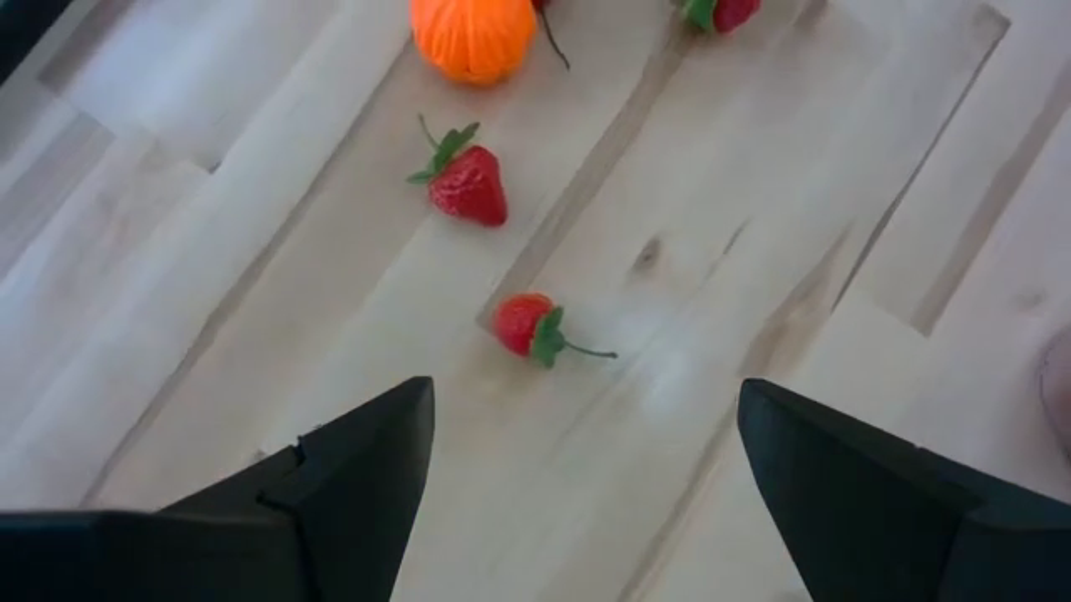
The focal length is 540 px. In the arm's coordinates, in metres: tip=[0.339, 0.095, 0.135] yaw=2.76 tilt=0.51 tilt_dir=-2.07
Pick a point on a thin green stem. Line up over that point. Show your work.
Thin green stem: at (596, 353)
Spot straight below the gripper: (545, 396)
Offset right in the picture ≈ 0.022 m
Offset up in the picture ≈ 0.018 m
Picture right, in the arm's axes = (cos(yaw), sin(yaw)) = (cos(2.76), sin(2.76)) = (-0.928, 0.372)
Picture up, in the arm's axes = (-sin(yaw), cos(yaw)) = (-0.372, -0.928)
Move = offset right × picture right + offset up × picture up = 0.022 × (-0.928, 0.372) + 0.018 × (-0.372, -0.928) = (-0.027, -0.009) m
Target = tip + move = (0.339, 0.095) + (-0.027, -0.009) = (0.312, 0.086) m
Distance to move = √((-0.027)² + (-0.009)²) = 0.028 m
Lined up before the move (within 0.02 m)? 0.028 ≥ 0.02, so no
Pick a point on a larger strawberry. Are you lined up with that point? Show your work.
Larger strawberry: at (462, 178)
Spot straight below the gripper: (545, 396)
Offset right in the picture ≈ -0.035 m
Offset up in the picture ≈ 0.085 m
Picture right, in the arm's axes = (cos(yaw), sin(yaw)) = (cos(2.76), sin(2.76)) = (-0.928, 0.372)
Picture up, in the arm's axes = (-sin(yaw), cos(yaw)) = (-0.372, -0.928)
Move = offset right × picture right + offset up × picture up = -0.035 × (-0.928, 0.372) + 0.085 × (-0.372, -0.928) = (0.001, -0.092) m
Target = tip + move = (0.339, 0.095) + (0.001, -0.092) = (0.340, 0.003) m
Distance to move = √(0.001² + (-0.092)²) = 0.092 m
Lined up (within 0.02 m)? 0.092 ≥ 0.02, so no
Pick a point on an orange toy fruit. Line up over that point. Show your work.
Orange toy fruit: at (474, 34)
Spot straight below the gripper: (545, 396)
Offset right in the picture ≈ -0.031 m
Offset up in the picture ≈ 0.142 m
Picture right, in the arm's axes = (cos(yaw), sin(yaw)) = (cos(2.76), sin(2.76)) = (-0.928, 0.372)
Picture up, in the arm's axes = (-sin(yaw), cos(yaw)) = (-0.372, -0.928)
Move = offset right × picture right + offset up × picture up = -0.031 × (-0.928, 0.372) + 0.142 × (-0.372, -0.928) = (-0.024, -0.143) m
Target = tip + move = (0.339, 0.095) + (-0.024, -0.143) = (0.315, -0.048) m
Distance to move = √((-0.024)² + (-0.143)²) = 0.145 m
Lined up before the move (within 0.02 m)? 0.145 ≥ 0.02, so no
